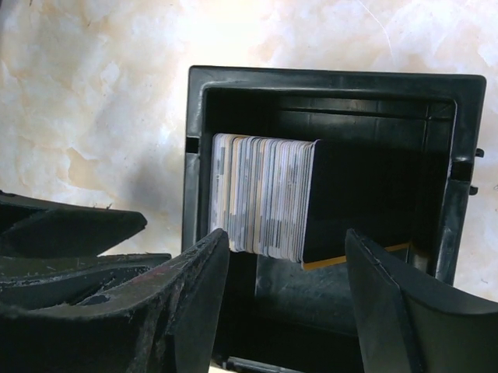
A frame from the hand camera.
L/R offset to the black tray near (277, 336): 0.9cm left
